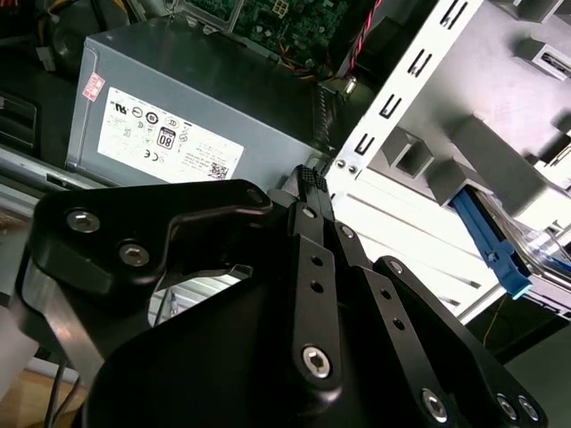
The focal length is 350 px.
<question>From end to end, how long is the white sticker at column 144, row 137?
[A] 7.7 cm
[B] 3.7 cm</question>
<answer>A</answer>
<question>What's the camera's distance to the white sticker at column 144, row 137?
[A] 37.2 cm
[B] 69.1 cm
[C] 128.4 cm
[D] 20.0 cm</question>
<answer>D</answer>
